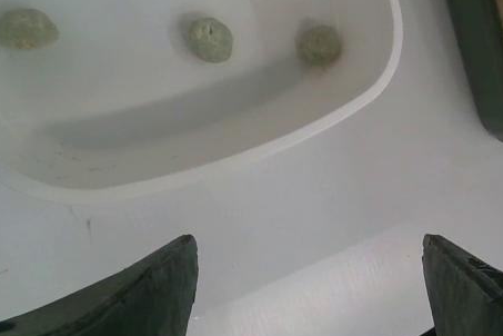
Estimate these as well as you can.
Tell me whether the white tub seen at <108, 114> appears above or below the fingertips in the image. Above.
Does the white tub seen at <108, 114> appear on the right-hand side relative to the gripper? No.
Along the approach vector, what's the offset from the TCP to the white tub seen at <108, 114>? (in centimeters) 14.6
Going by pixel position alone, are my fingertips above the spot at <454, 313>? Yes.
